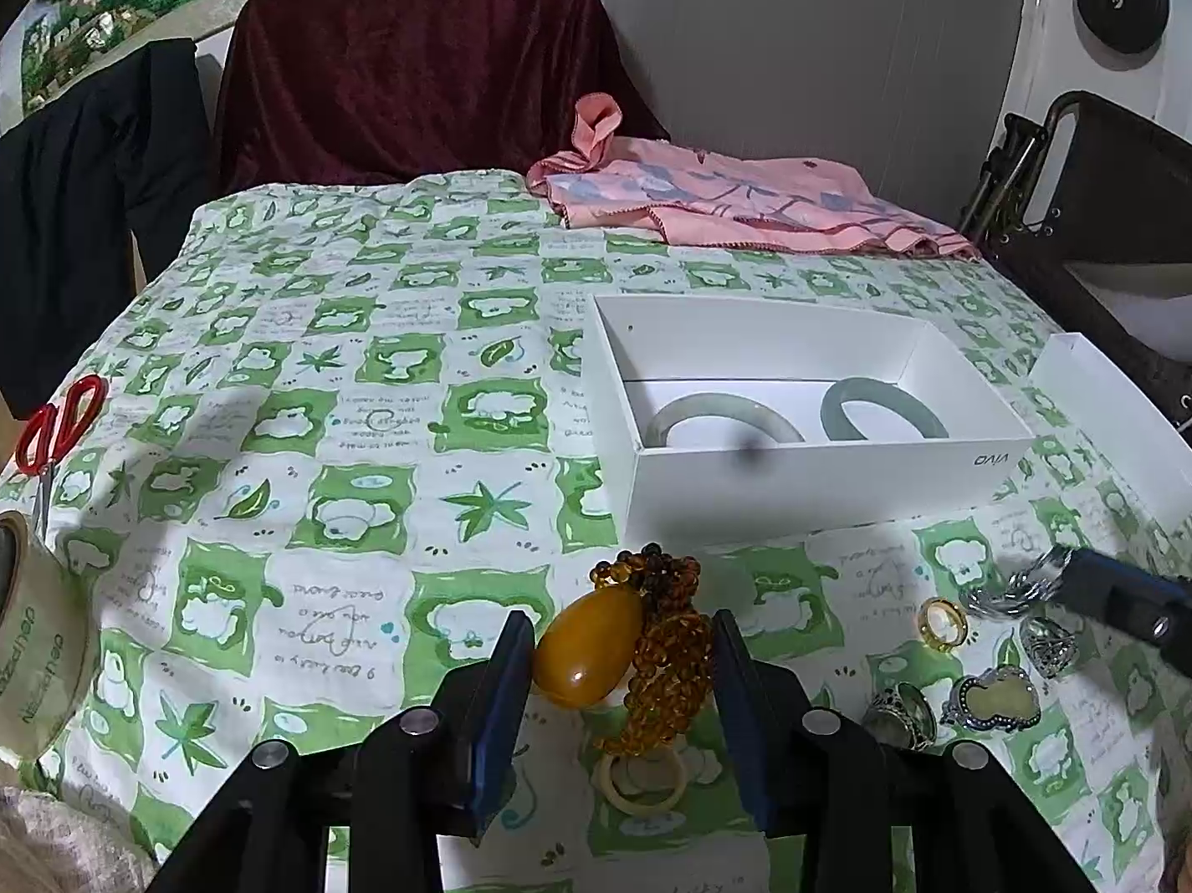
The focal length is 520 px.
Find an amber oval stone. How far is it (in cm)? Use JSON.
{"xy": [585, 652], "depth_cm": 10.9}
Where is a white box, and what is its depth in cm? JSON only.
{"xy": [650, 350], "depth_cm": 22.1}
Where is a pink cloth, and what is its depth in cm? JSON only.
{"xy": [692, 215], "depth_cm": 35.5}
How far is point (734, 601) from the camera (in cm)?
16.1
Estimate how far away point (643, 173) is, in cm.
42.3
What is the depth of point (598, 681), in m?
0.108
